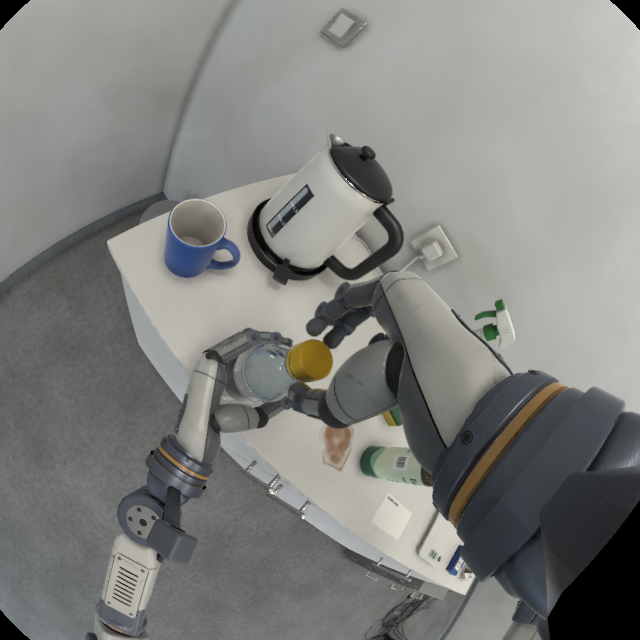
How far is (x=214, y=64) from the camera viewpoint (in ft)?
1.687

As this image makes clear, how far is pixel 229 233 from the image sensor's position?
419 millimetres

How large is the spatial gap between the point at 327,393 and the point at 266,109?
77.4 centimetres

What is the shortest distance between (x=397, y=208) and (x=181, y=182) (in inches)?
39.39

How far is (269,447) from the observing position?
1.167 ft

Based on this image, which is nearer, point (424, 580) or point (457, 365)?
point (457, 365)

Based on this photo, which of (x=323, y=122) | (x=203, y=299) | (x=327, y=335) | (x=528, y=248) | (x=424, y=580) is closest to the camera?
(x=327, y=335)

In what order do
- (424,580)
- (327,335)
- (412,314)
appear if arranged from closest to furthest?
(412,314), (327,335), (424,580)

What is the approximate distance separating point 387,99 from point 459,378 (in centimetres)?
58.5

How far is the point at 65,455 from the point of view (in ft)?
1.962

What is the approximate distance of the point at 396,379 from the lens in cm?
9.3

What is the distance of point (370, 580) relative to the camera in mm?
1175

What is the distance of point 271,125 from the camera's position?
57.8 centimetres

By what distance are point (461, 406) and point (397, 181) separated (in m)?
0.560

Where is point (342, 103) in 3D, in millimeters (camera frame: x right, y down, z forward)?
(51, -493, 447)

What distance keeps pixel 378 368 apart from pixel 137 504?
24.0cm

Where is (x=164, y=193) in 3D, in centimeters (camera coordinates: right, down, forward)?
(-83.9, -68.2, 111.5)

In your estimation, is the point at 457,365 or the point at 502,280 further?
the point at 502,280

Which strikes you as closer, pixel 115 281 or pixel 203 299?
pixel 203 299

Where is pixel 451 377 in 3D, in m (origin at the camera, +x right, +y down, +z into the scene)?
(0.040, 0.017, 0.071)

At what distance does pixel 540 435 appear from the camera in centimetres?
4.0

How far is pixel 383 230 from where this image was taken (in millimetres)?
591

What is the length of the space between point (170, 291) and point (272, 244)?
0.180 metres
